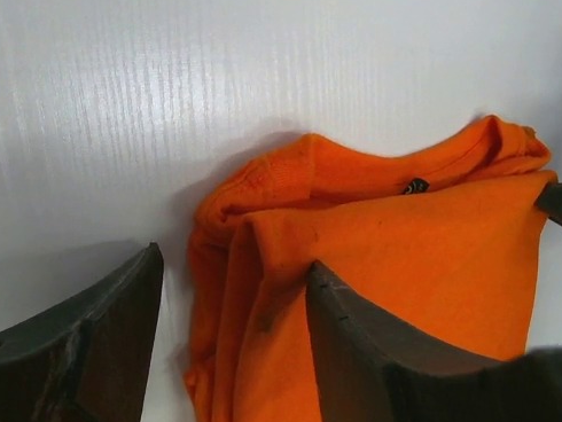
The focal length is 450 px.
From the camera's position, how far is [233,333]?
14.9 cm

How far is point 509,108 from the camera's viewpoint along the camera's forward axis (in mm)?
258

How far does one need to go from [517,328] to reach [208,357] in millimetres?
209

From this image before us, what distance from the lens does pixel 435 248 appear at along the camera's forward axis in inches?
7.59

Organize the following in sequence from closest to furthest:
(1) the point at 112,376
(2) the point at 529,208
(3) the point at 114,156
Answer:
(1) the point at 112,376 < (3) the point at 114,156 < (2) the point at 529,208

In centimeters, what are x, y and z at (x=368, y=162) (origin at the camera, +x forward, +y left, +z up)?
(19.4, -3.7, 2.1)

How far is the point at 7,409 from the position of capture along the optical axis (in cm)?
5.8

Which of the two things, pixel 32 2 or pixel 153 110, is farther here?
pixel 153 110

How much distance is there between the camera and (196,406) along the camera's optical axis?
0.165 m

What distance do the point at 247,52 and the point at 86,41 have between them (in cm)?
5.3

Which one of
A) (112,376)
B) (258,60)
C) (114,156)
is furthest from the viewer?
(258,60)

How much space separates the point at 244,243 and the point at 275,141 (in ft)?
0.144

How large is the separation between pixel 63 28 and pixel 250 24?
60mm

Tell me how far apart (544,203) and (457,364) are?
0.217m

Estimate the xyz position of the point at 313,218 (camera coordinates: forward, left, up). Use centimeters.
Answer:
(15.0, -1.1, -0.2)

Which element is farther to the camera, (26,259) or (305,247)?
(305,247)

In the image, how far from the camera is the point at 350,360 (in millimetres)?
88

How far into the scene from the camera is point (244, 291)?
0.146m

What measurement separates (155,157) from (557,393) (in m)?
0.124

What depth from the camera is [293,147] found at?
164mm

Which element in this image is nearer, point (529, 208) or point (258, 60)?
point (258, 60)

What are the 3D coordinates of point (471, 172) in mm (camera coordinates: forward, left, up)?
(241, -99, 20)

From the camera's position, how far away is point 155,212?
0.469 feet
